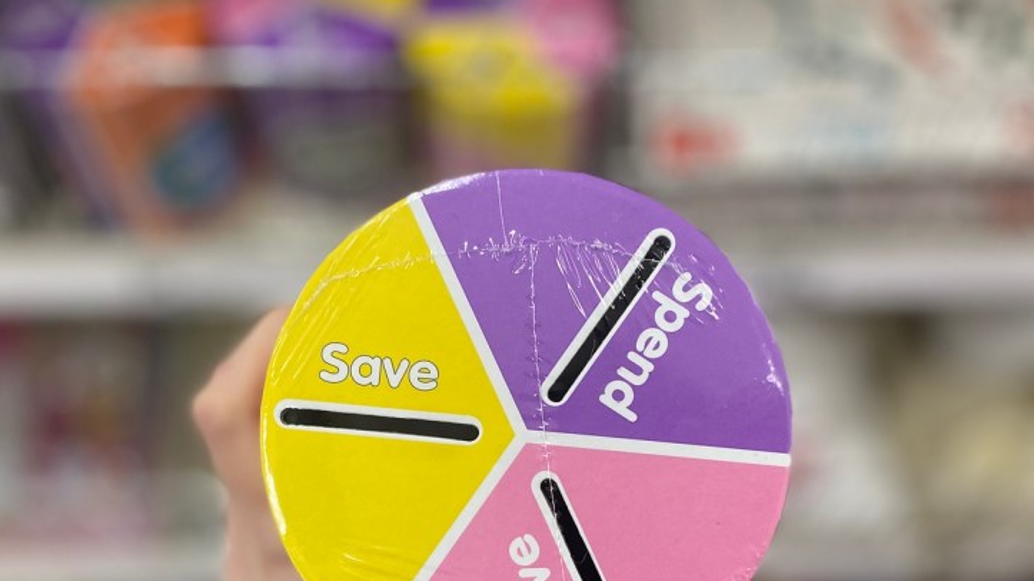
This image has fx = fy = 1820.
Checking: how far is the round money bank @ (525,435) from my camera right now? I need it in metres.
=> It's 0.340 metres away.
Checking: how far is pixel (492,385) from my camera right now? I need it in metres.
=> It's 0.341 metres away.
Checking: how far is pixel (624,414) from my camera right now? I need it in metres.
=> It's 0.344 metres away.
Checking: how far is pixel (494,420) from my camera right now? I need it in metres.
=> It's 0.340 metres away.
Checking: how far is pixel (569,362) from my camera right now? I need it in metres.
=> It's 0.343 metres away.
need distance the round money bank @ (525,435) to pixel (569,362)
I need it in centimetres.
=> approx 1.6 centimetres
